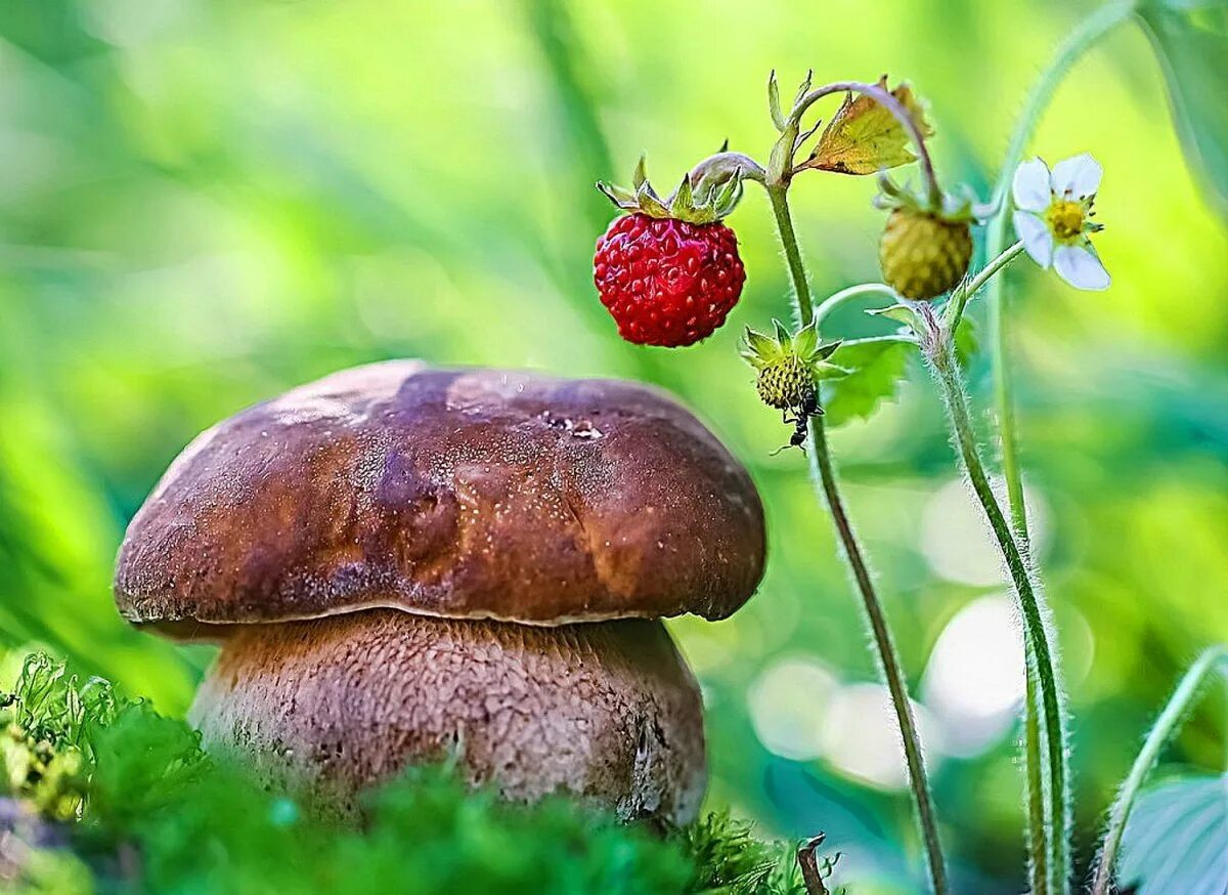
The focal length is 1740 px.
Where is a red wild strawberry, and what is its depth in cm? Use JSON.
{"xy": [669, 261], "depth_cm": 15.7}
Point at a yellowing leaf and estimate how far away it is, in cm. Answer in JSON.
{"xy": [868, 135], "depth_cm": 15.2}
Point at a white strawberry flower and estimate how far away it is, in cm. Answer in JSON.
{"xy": [1060, 218], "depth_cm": 14.7}
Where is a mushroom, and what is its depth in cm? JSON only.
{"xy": [449, 582], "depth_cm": 15.8}
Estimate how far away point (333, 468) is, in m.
0.165
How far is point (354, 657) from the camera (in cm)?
16.8
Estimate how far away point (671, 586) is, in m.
0.163
